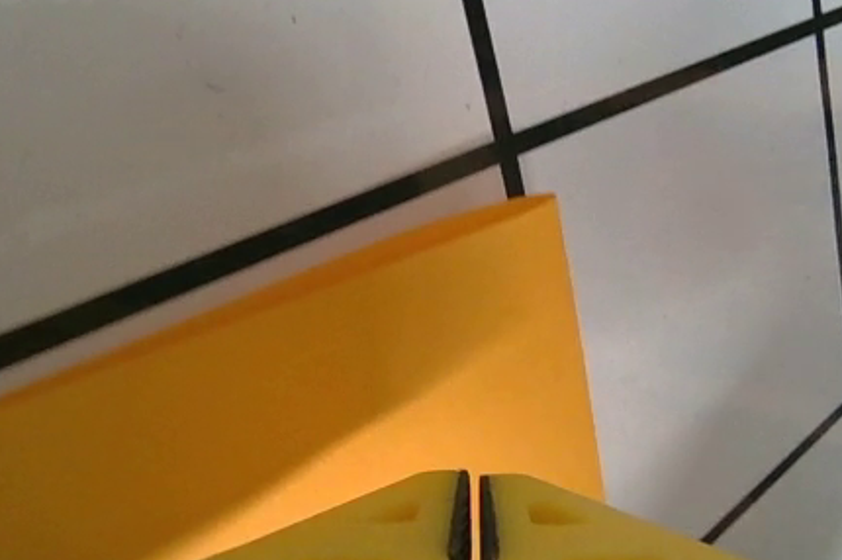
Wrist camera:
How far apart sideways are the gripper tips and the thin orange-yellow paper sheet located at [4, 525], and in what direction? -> left: 5 cm
